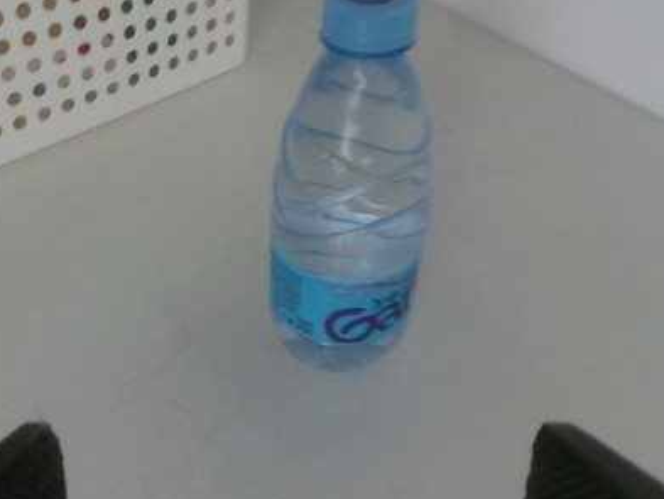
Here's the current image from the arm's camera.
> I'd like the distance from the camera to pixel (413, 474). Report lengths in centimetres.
29.9 cm
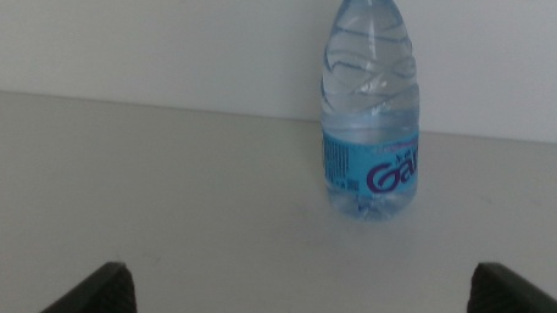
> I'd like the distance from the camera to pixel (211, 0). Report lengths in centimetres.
50.1 cm
